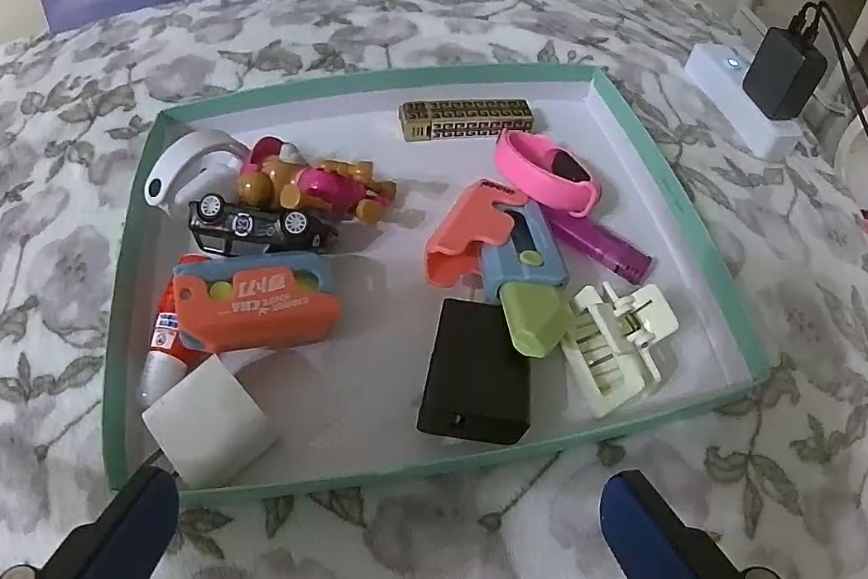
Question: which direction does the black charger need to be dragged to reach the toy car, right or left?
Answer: left

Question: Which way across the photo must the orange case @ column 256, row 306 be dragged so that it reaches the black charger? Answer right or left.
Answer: right

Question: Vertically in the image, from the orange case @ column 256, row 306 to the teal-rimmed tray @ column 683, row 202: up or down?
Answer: up

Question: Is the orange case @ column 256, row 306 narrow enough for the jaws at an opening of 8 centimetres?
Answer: yep

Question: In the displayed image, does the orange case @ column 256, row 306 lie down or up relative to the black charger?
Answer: down

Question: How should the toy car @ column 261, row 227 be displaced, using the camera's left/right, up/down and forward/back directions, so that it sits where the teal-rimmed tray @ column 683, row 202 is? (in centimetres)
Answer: right 21.7 centimetres, then up 2.2 centimetres, then forward 1.3 centimetres

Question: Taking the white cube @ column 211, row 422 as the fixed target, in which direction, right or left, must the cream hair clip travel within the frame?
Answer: left

